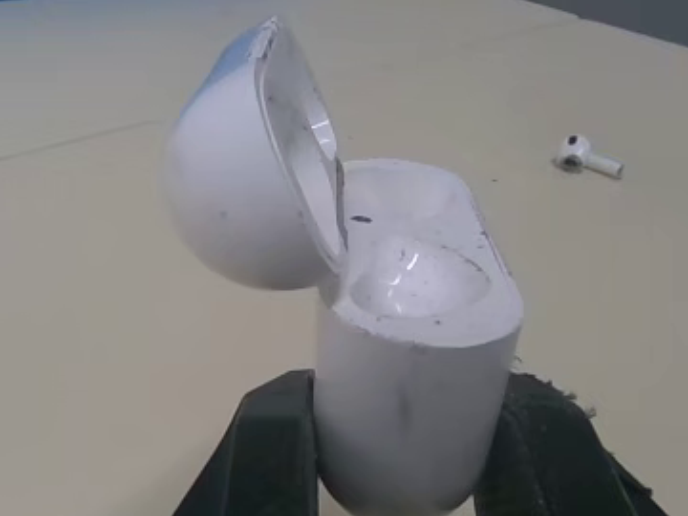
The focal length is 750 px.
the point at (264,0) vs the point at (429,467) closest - The point at (429,467)
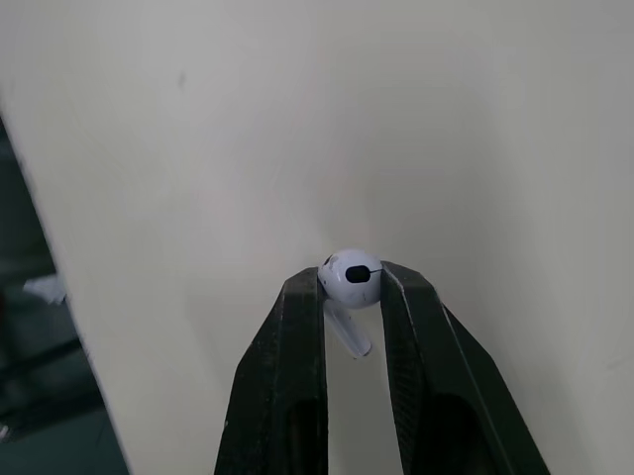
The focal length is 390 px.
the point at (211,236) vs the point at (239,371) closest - The point at (239,371)
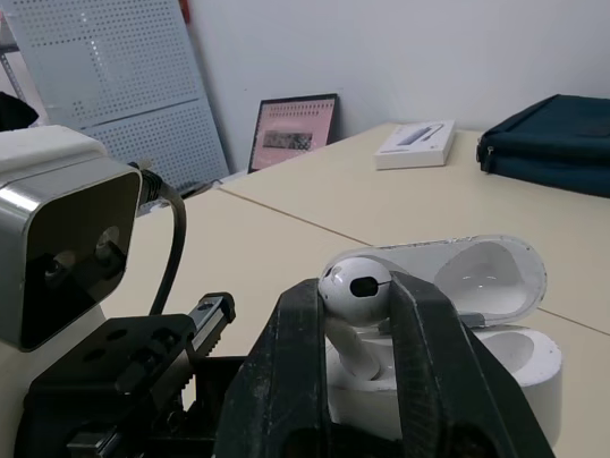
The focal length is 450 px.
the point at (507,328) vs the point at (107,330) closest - The point at (507,328)
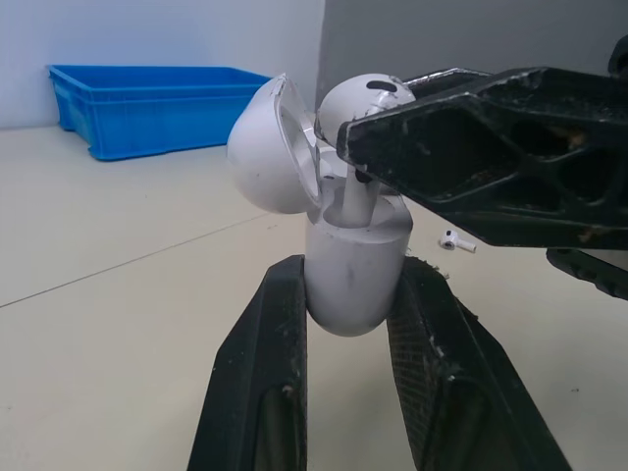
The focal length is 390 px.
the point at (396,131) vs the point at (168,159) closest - The point at (396,131)
